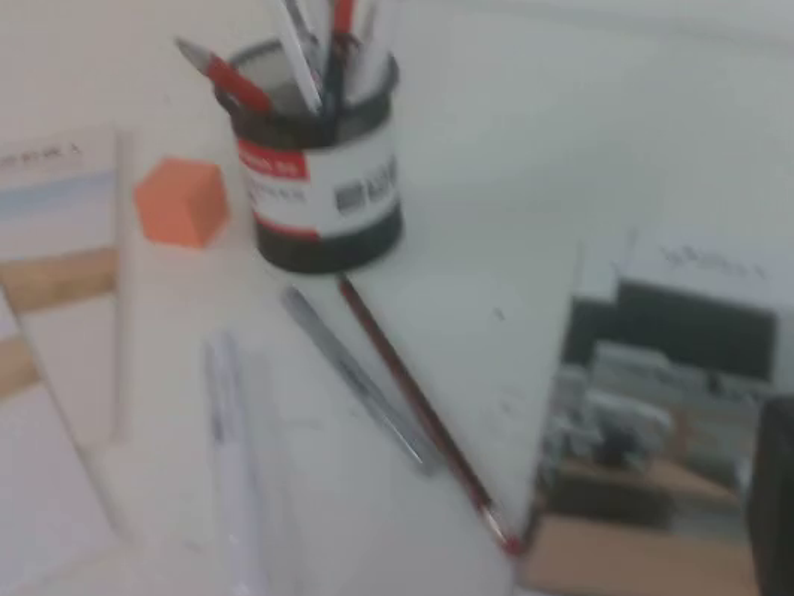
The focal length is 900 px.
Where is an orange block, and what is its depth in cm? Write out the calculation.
Position in the image: (181, 200)
Endpoints: (134, 195), (227, 208)
Apparent span = √((227 - 134)² + (208 - 195)²) = 94 px
Physical span ≈ 5.3 cm
Depth = focal length × physical span / apparent span = 900 × 5.3 / 94 = 50.7 cm
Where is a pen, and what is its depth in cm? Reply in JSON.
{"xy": [415, 447], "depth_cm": 39.2}
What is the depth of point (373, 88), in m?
0.449
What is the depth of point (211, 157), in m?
0.589
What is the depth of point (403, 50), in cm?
70.5
